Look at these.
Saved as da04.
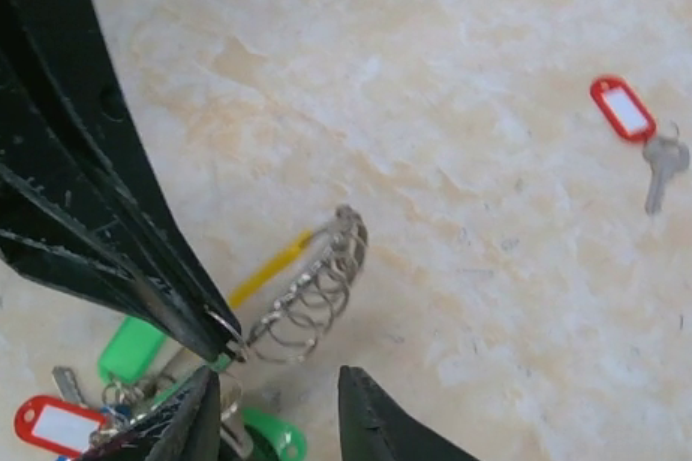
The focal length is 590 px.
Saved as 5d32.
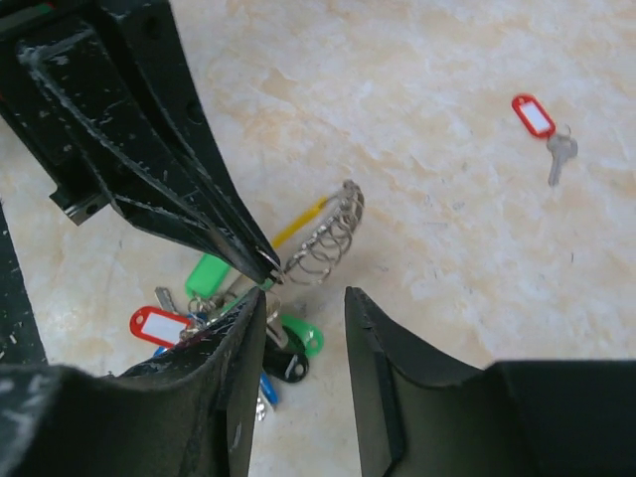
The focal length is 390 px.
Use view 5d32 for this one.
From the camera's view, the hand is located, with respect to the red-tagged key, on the left.
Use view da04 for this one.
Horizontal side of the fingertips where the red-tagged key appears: right
